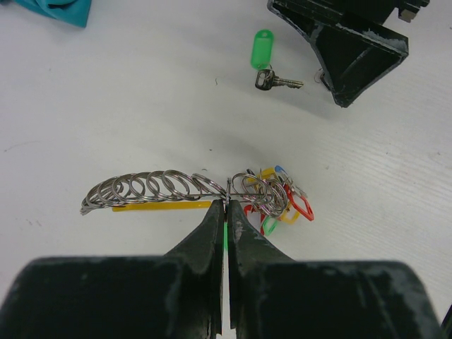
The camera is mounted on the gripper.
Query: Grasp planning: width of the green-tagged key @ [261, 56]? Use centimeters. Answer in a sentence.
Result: The real-world width of the green-tagged key @ [261, 56] is close to 2.2 centimeters.
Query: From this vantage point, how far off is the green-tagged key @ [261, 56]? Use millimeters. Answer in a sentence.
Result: The depth of the green-tagged key @ [261, 56] is 308 millimeters.
